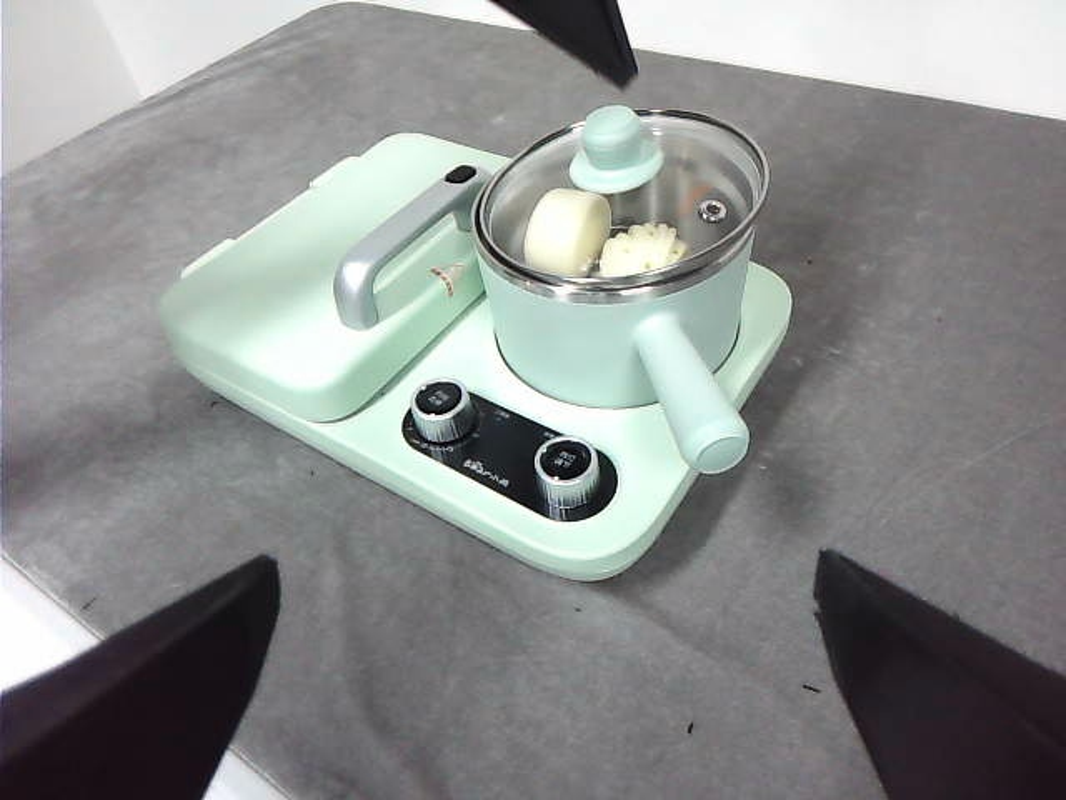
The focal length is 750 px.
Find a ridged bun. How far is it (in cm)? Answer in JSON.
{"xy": [642, 250], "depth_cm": 41.8}
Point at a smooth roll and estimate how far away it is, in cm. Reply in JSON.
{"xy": [565, 230], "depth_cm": 43.6}
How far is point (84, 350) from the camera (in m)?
0.597
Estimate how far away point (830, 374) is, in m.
0.501
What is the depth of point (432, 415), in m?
0.410
